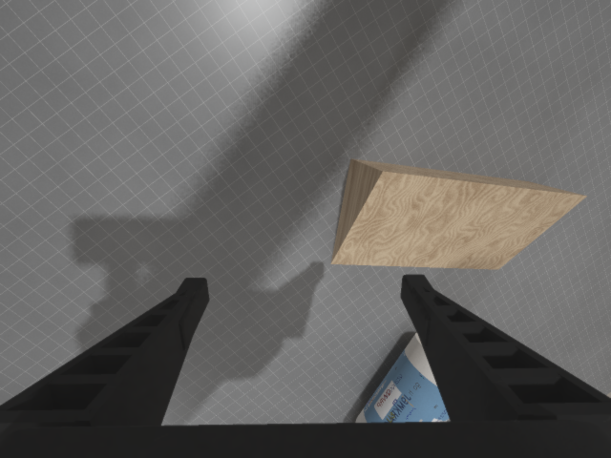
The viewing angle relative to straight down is 25 deg.
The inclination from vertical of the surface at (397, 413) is 32 deg.
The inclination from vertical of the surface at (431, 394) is 55 deg.
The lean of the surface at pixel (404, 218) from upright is 59 deg.
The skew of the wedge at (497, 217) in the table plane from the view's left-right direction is 9 deg.
